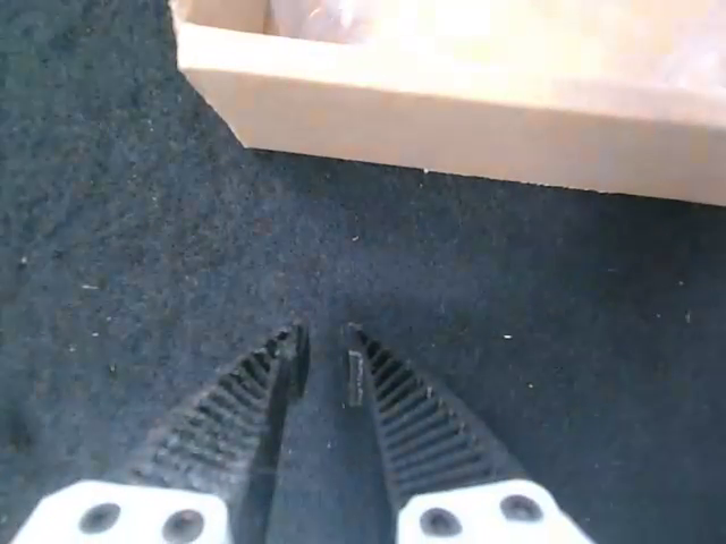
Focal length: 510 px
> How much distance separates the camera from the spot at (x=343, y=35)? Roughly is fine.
0.14m
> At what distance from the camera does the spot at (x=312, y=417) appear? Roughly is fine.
0.14m
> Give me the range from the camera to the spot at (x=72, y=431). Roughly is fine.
0.14m
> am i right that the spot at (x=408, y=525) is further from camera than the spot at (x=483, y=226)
No
